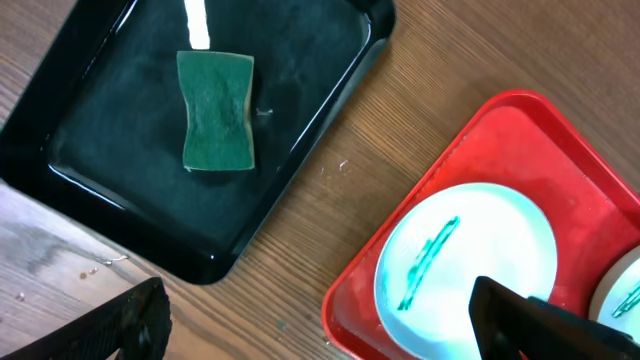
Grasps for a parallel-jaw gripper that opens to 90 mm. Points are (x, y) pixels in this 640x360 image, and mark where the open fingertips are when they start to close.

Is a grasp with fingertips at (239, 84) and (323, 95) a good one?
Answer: No

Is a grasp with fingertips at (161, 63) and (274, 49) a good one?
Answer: Yes

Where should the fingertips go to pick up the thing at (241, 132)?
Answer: [[178, 112], [264, 115]]

